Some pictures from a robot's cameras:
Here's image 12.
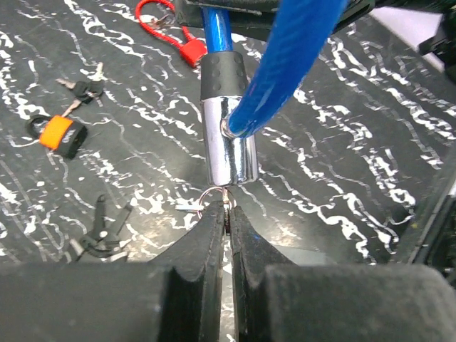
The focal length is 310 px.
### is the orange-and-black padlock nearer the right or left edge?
left

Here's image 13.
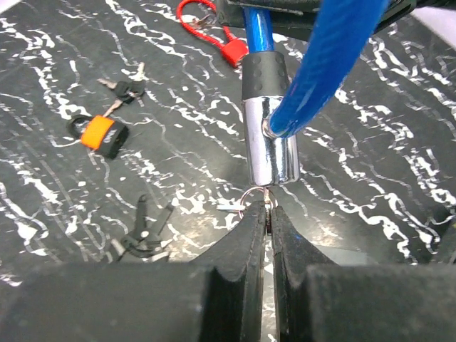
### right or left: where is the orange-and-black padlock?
left

